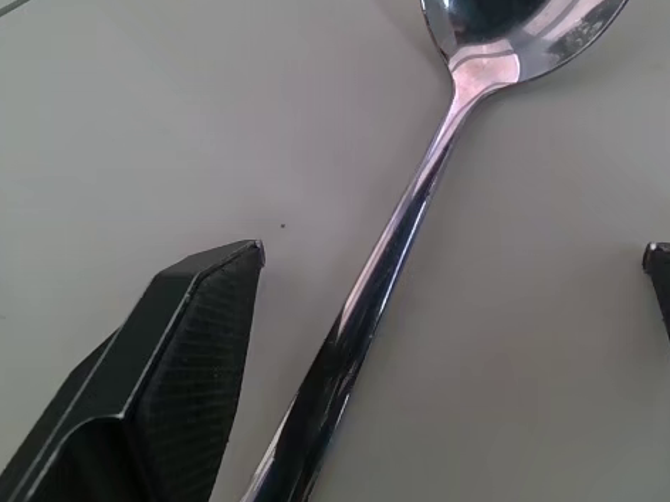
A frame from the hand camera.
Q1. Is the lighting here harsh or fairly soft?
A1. Fairly soft

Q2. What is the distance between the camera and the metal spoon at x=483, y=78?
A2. about 108 millimetres

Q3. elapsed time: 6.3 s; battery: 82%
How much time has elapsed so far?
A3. 6.3 seconds have elapsed.

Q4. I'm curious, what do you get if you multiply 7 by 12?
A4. 84

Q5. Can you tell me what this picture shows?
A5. A shiny metal spoon lies on a plain grey surface, with the black fingers of a gripper on either side of it.

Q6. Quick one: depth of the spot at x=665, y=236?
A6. about 101 millimetres

